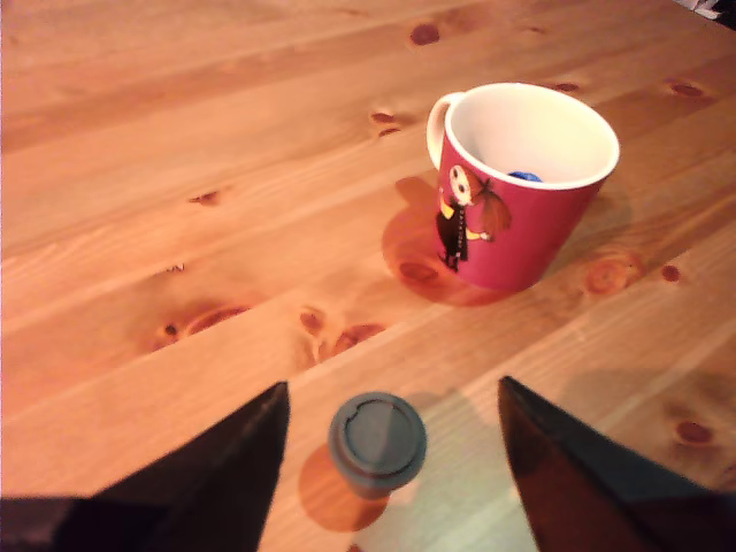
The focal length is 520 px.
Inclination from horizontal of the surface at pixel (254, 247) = 0 deg
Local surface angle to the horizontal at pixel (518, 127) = 74 deg
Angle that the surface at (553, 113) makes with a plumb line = 19 deg
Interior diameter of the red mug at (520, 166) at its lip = 3 inches
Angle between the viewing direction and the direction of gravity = 40 deg
